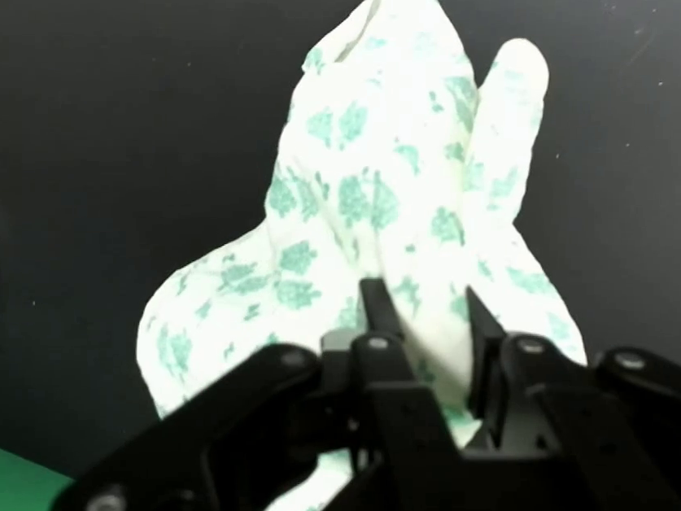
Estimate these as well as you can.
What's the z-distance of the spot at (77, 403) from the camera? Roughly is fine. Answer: 39cm
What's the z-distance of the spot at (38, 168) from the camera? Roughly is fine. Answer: 33cm
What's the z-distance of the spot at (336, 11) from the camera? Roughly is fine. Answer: 29cm
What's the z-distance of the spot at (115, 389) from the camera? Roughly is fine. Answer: 39cm
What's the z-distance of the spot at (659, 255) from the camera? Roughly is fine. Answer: 34cm
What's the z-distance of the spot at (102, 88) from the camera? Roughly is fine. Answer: 31cm
